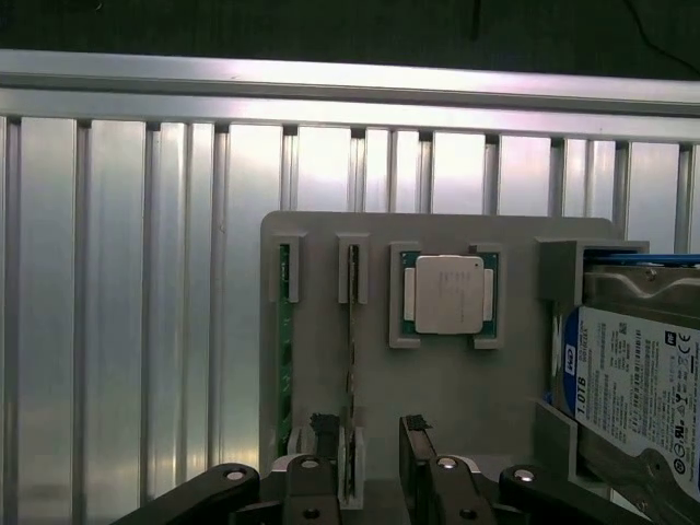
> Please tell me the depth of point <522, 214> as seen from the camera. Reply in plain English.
25.6 cm, roughly.
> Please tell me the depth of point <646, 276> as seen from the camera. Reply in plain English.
17.3 cm, roughly.
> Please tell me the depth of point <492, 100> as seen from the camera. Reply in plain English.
25.7 cm, roughly.
